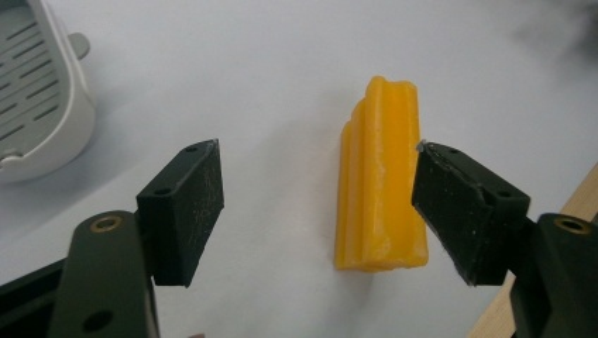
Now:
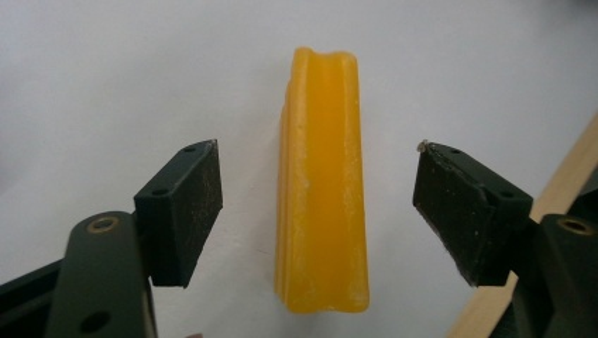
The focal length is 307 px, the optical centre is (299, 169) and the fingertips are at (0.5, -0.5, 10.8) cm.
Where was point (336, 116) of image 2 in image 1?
[402, 125]
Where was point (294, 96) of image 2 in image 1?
[370, 109]
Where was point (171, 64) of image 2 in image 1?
[256, 84]
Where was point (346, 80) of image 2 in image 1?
[409, 101]
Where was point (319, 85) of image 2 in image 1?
[390, 103]
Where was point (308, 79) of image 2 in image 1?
[382, 98]
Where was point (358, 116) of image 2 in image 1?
[418, 127]
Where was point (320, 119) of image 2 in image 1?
[391, 126]
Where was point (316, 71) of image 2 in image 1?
[387, 93]
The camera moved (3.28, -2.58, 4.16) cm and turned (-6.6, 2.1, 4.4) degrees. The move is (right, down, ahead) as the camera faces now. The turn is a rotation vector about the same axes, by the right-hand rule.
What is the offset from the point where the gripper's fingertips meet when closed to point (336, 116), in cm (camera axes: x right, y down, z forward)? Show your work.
Match in image 1: (402, 125)
Lens distortion: small
Corrected for the turn = (402, 125) rotated by (6.6, -2.1, -4.4) degrees = (387, 81)
Parallax in x = 387 - 336 = 51 px
Pixels from centre = 387 - 299 = 88 px
Depth = (focal length × move right - pixels from centre × move ahead) / parallax = (307 × 3.28 - 88 × 4.16) / 51 = (1006.96 - 366.08) / 51 = 640.88 / 51 = 12.6 cm
Right of the camera = (x - centre x) × depth / focal length = (336 - 299) × 12.6 / 307 = 1.5 cm
Down from the camera = (y - centre y) × depth / focal length = (116 - 169) × 12.6 / 307 = -2.2 cm
From the fingertips = (right, down, depth) - fingertips = (1.5, -2.2, 12.6) - (0.5, -0.5, 10.8) = (1.0, -1.7, 1.8) cm
Is that point where the fingertips would close? no
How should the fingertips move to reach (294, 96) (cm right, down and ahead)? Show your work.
Match in image 1: (370, 109)
Lens distortion: small
Corrected for the turn = (370, 109) rotated by (6.6, -2.1, -4.4) degrees = (354, 67)
Parallax in x = 354 - 294 = 60 px
Pixels from centre = 354 - 299 = 55 px
Depth = (focal length × move right - pixels from centre × move ahead) / parallax = (307 × 3.28 - 55 × 4.16) / 60 = (1006.96 - 228.8) / 60 = 778.16 / 60 = 13.0 cm
Right of the camera = (x - centre x) × depth / focal length = (294 - 299) × 13.0 / 307 = -0.2 cm
Down from the camera = (y - centre y) × depth / focal length = (96 - 169) × 13.0 / 307 = -3.1 cm
From the fingertips = (right, down, depth) - fingertips = (-0.2, -3.1, 13.0) - (0.5, -0.5, 10.8) = (-0.7, -2.6, 2.2) cm
Is that point where the fingertips would close? no
